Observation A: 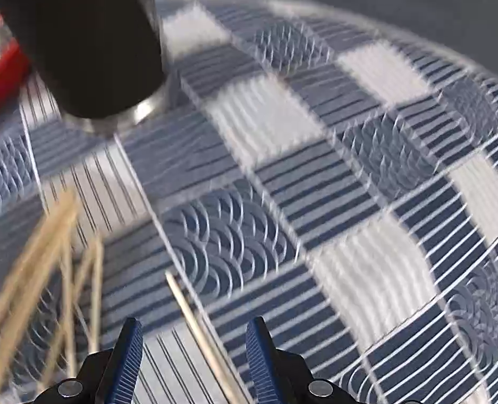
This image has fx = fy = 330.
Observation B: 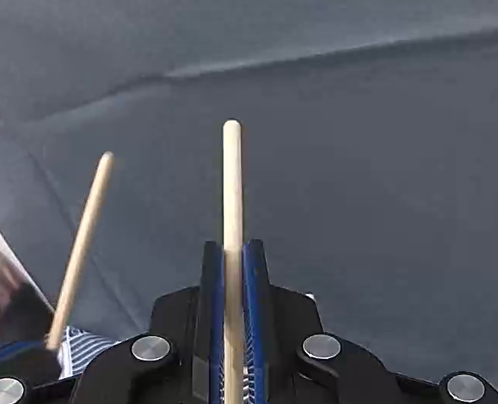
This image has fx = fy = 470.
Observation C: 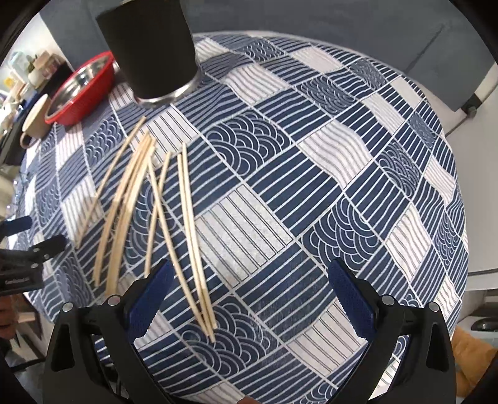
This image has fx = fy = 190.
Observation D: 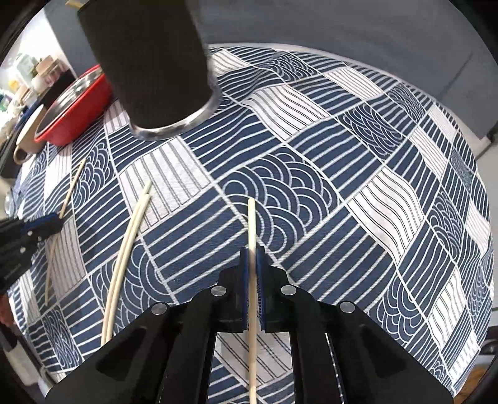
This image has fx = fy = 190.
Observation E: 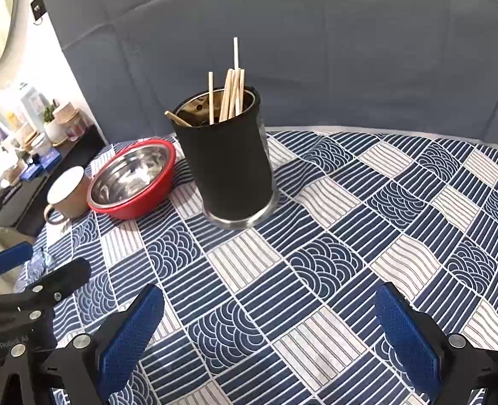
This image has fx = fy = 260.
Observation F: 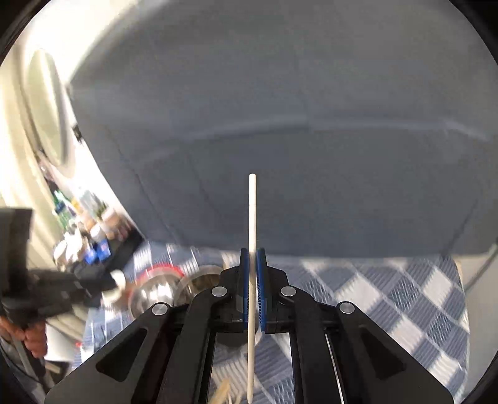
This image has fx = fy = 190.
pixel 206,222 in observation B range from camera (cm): 34
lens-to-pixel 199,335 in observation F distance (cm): 5
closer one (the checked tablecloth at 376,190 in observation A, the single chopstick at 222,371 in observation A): single chopstick
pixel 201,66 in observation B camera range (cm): 26
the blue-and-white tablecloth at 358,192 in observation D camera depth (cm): 15
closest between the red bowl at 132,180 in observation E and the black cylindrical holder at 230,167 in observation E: black cylindrical holder
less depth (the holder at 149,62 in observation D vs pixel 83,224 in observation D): holder at 149,62 in observation D
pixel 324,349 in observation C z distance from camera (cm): 14
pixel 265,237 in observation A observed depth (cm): 21
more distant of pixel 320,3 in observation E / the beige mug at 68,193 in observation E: beige mug at 68,193 in observation E
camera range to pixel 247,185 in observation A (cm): 23
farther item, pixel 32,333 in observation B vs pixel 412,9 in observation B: pixel 32,333 in observation B
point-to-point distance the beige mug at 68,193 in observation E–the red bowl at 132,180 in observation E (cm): 13
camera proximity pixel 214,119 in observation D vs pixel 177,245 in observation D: pixel 177,245 in observation D
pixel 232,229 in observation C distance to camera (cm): 18
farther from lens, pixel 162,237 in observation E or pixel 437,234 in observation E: pixel 162,237 in observation E
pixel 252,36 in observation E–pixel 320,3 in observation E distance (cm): 13
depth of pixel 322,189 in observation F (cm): 29
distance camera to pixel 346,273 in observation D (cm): 12
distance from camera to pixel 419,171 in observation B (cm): 24
